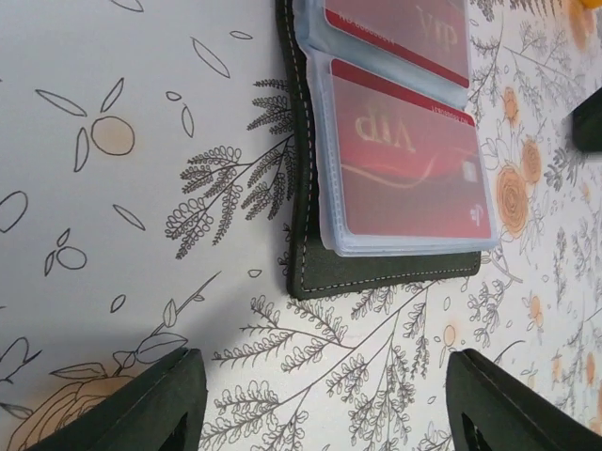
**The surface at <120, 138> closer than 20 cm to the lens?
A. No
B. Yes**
B. Yes

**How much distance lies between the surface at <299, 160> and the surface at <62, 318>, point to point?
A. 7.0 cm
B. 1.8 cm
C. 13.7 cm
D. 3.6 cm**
A. 7.0 cm

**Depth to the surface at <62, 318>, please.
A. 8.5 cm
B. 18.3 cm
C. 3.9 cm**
A. 8.5 cm

